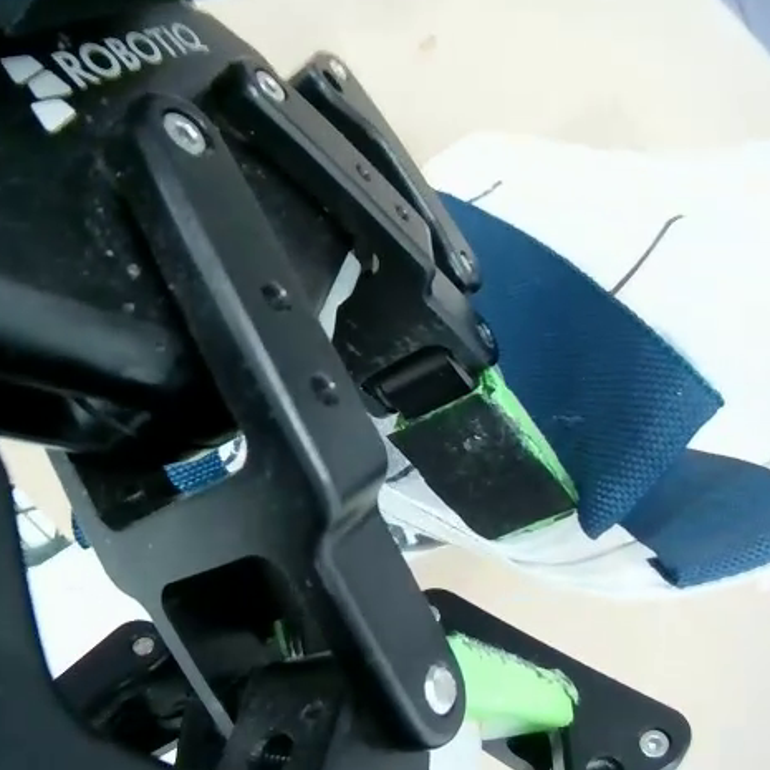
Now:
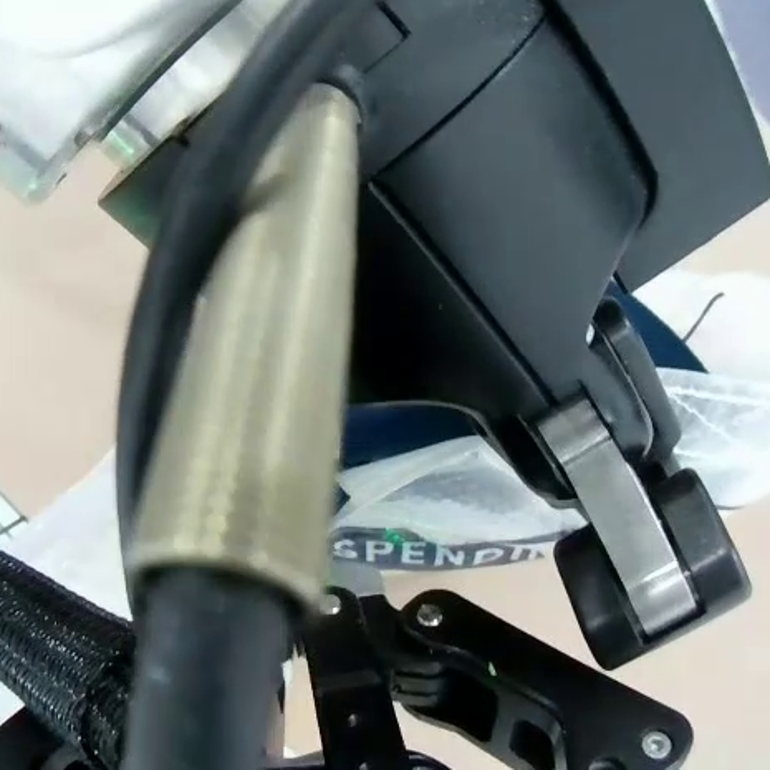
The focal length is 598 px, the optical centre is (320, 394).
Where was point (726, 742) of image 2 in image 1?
[722, 727]
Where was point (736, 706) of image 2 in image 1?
[734, 691]
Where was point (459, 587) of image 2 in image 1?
[447, 561]
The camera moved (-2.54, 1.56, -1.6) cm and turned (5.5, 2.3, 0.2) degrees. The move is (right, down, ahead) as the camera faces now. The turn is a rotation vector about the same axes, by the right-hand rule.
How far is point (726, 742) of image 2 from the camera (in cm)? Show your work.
In image 1: (722, 727)
Lens distortion: too large to triangulate
Estimated depth ≈ 39.1 cm
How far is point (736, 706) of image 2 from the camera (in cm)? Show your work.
In image 1: (734, 691)
Lens distortion: too large to triangulate
Estimated depth ≈ 38.7 cm
